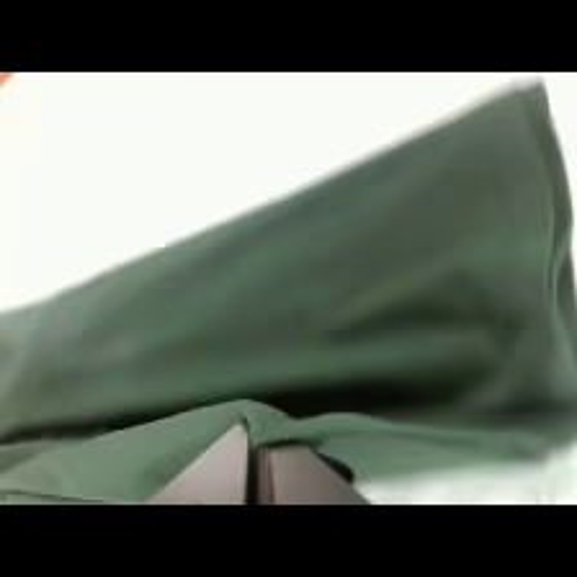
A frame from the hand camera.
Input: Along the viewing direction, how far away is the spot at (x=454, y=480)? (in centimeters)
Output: 28.8 cm
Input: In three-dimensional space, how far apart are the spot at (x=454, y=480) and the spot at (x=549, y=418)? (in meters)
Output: 0.053 m
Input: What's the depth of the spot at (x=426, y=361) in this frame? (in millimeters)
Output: 295 mm
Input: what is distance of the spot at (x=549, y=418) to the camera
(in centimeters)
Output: 27.0 cm
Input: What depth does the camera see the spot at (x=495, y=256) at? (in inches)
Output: 11.1 in
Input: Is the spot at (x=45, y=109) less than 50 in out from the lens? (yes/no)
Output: yes
